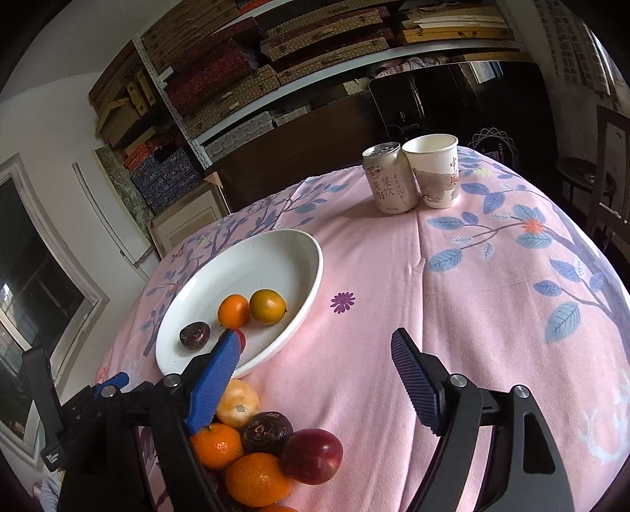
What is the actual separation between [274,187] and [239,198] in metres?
0.20

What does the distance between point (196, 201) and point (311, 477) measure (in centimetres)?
134.4

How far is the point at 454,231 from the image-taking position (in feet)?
0.78

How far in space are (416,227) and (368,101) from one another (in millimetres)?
903

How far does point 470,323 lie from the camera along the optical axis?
0.16 meters

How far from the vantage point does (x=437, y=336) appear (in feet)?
0.55

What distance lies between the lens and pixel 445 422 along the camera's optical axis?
0.06 metres

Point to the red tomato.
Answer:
(241, 338)

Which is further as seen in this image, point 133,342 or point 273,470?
point 133,342

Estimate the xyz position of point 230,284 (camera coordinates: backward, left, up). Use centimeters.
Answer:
(-35.5, 13.2, -2.4)

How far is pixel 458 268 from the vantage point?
20.2 centimetres

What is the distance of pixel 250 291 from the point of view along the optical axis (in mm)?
319

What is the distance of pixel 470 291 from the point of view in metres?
0.18

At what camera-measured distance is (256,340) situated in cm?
24.5

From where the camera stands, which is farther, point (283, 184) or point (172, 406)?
point (283, 184)

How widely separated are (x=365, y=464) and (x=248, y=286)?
0.27m

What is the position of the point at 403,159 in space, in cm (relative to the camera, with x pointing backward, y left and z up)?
(-27.0, -10.8, 13.8)

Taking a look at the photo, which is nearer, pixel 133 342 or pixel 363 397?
pixel 363 397
